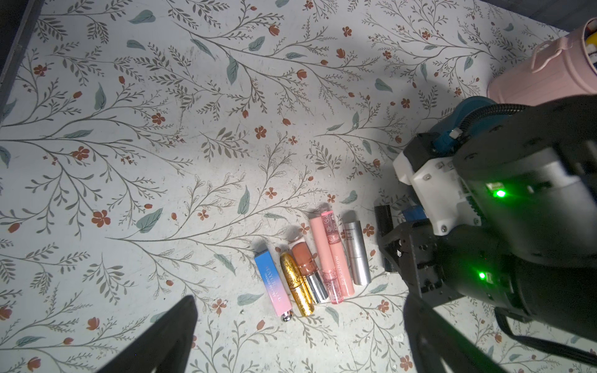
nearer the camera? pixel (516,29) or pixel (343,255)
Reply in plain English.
Pixel (343,255), by the look of it.
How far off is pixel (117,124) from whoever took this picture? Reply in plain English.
25.5 centimeters, roughly.
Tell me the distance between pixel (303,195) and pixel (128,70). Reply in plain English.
~27.0 centimeters
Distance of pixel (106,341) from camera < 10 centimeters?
No
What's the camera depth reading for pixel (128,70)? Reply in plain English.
About 26.6 centimeters from the camera.
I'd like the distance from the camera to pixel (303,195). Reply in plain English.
Depth: 28.6 centimeters.
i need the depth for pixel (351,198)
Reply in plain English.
About 29.8 centimeters from the camera.
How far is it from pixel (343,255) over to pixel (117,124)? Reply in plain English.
They're about 31.9 centimeters apart.
